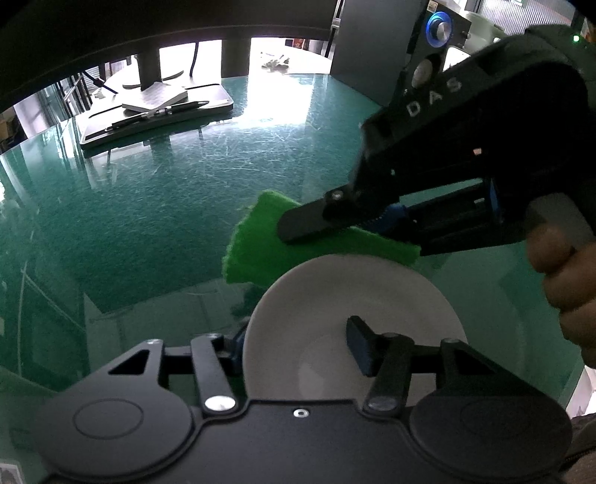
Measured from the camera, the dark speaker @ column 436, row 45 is 32.4 cm away.
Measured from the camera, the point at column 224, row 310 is 17.6 cm away.
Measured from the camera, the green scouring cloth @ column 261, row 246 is 15.3 cm away.
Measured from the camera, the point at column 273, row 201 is 15.5 cm away.
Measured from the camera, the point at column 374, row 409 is 5.8 cm away.
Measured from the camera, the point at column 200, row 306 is 17.4 cm away.
